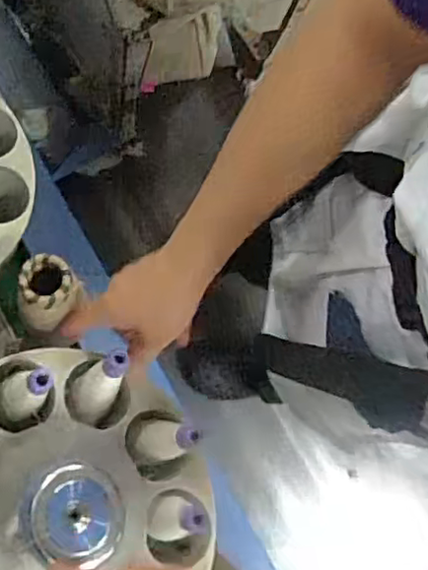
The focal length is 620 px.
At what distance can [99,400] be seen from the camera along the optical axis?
549 millimetres

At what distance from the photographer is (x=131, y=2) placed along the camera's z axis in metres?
0.838

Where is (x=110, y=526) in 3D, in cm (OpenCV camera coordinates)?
(-7.6, 16.8, 45.4)

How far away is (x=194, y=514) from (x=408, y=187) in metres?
0.293

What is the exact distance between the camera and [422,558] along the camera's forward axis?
125.7 centimetres

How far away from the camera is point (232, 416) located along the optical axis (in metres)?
1.312

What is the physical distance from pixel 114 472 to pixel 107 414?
0.177ft

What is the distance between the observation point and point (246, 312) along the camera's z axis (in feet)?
4.372

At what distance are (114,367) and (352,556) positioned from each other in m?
0.959

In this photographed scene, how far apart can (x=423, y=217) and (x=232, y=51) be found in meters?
1.146

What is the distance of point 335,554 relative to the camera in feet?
4.199

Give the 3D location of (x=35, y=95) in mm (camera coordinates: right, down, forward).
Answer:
(-347, -372, 1143)

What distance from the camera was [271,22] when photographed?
1352mm

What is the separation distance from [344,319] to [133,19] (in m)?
0.577

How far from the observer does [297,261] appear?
569 millimetres

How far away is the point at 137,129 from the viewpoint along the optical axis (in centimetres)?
127.4

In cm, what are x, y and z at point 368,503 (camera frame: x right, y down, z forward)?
(27.8, 40.6, 130.0)

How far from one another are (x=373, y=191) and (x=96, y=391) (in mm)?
283
